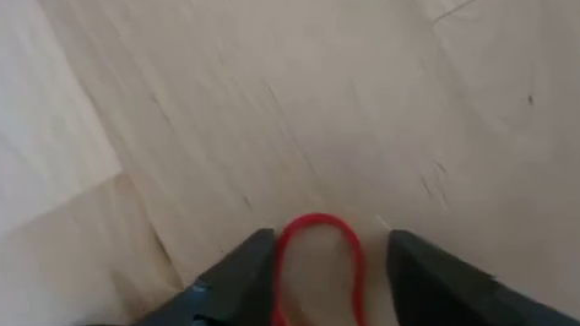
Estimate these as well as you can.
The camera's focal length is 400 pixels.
Question: What's the length of the vector from the point at column 334, row 15 to the point at column 373, row 200?
A) 5.1 centimetres
B) 3.1 centimetres
C) 1.9 centimetres
D) 1.1 centimetres
Answer: A

Question: distance camera the point at column 189, row 237
A) 16.6 centimetres
B) 11.0 centimetres
Answer: B

Question: Give the range difference of the point at column 157, row 63 relative to the point at column 498, row 298.
A) 4.7 centimetres
B) 8.8 centimetres
Answer: A

Question: Report the depth value at the point at column 117, row 278.
A) 5.9 centimetres
B) 21.1 centimetres
C) 11.2 centimetres
Answer: C

Question: what is distance between the point at column 157, row 63 and the point at column 189, row 237
A) 9.0 centimetres
B) 4.9 centimetres
Answer: B

Question: Checking: how far is the point at column 117, row 278 from the point at column 473, row 118?
A) 10.7 centimetres
B) 5.8 centimetres
Answer: A

